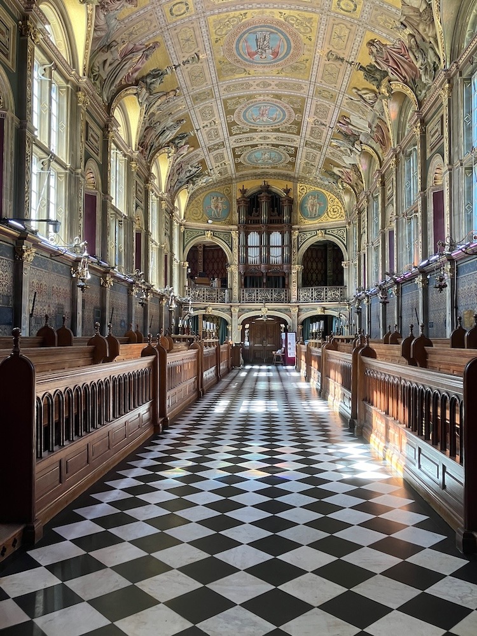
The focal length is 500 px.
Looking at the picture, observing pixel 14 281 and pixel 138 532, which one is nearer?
pixel 138 532

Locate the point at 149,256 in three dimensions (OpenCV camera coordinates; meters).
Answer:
(-4.09, -2.81, 22.81)

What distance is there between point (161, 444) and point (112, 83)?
13405 millimetres

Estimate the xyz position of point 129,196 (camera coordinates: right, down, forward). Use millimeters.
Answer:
(-4287, -4762, 19594)

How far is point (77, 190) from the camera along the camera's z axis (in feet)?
45.6

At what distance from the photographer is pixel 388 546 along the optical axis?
3.44m

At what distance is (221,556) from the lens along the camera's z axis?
3.24 meters

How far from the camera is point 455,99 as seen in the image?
13.4m

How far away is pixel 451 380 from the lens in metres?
3.99

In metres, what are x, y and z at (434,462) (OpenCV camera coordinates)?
(1.70, 1.25, 4.32)

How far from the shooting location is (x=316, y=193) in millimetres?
31672

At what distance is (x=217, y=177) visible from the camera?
3077 centimetres

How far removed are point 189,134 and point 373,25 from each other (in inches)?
415

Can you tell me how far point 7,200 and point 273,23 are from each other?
11583 millimetres

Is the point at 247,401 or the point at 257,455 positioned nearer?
the point at 257,455

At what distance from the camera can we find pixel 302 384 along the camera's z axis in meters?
16.9

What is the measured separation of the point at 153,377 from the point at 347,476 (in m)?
3.77

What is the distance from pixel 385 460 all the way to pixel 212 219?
91.0ft

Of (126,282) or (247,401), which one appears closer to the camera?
(247,401)

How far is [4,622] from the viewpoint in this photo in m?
2.46

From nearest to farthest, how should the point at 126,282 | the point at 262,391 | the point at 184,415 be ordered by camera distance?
the point at 184,415 → the point at 262,391 → the point at 126,282

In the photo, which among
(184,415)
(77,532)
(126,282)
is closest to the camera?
(77,532)

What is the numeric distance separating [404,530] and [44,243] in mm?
9847
